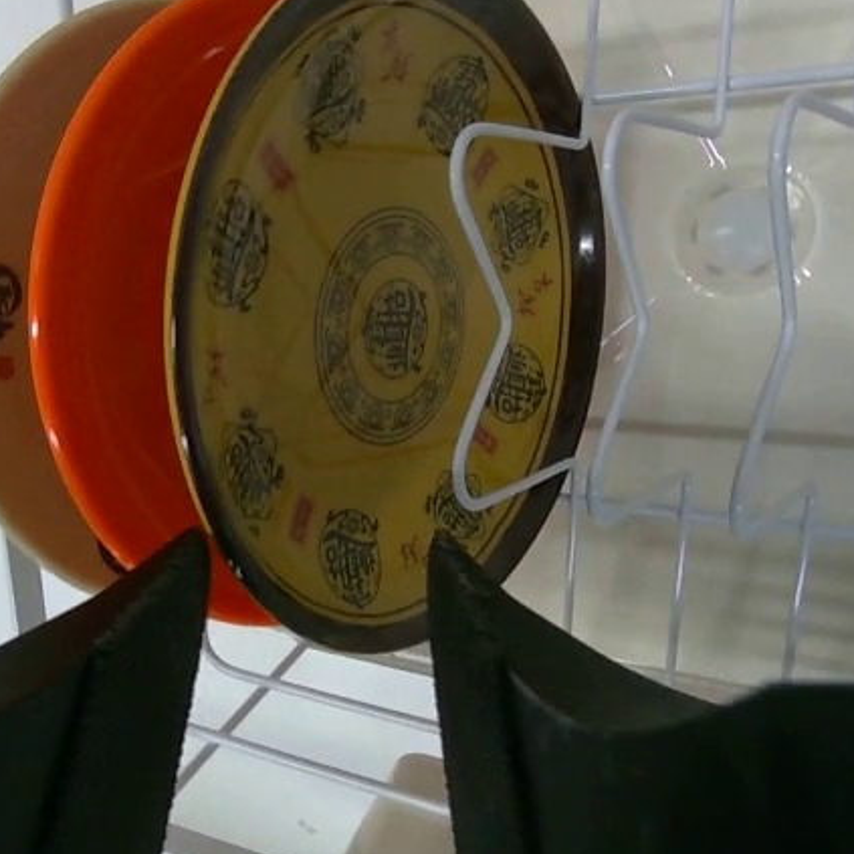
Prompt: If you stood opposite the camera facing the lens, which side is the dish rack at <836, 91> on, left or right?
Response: left

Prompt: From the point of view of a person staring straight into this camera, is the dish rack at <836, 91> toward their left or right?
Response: left

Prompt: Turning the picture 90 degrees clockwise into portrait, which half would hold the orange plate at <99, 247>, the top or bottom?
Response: top

